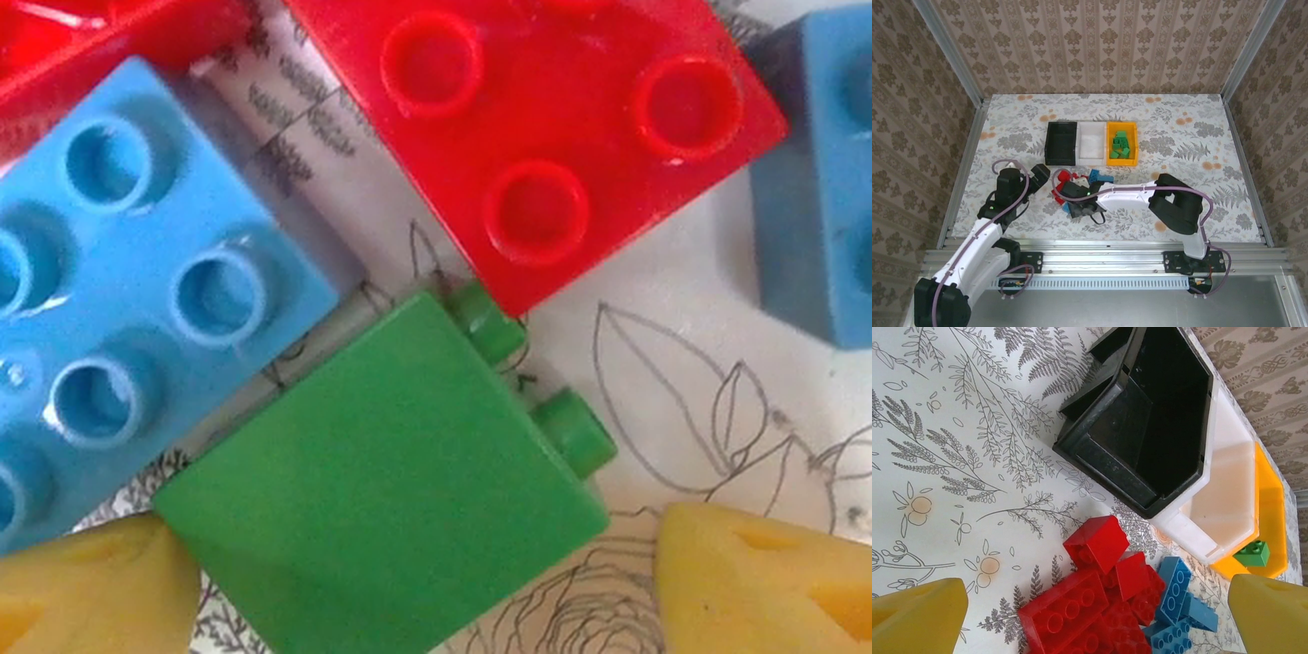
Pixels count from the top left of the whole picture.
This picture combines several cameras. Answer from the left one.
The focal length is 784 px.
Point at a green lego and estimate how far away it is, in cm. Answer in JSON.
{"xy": [385, 513], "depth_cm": 8.3}
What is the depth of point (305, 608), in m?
0.085
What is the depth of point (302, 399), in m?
0.082
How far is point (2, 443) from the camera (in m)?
0.079
